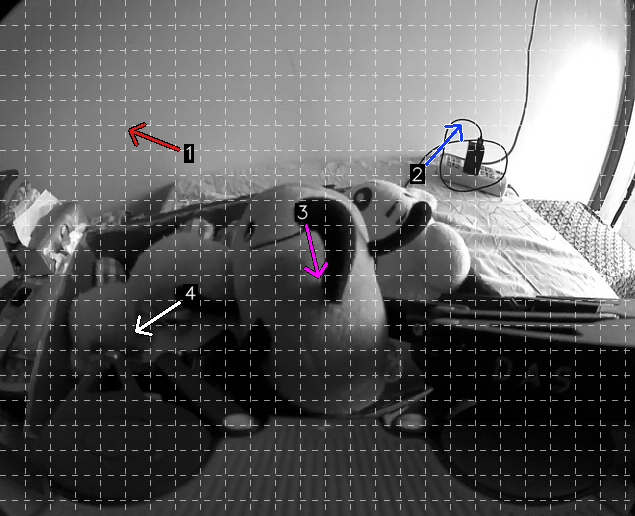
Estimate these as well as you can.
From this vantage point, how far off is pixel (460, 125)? 64.4cm.
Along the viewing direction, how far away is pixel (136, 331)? 14.2cm.
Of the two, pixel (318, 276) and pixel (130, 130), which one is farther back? Pixel (130, 130).
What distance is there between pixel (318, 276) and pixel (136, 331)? 11.7cm.
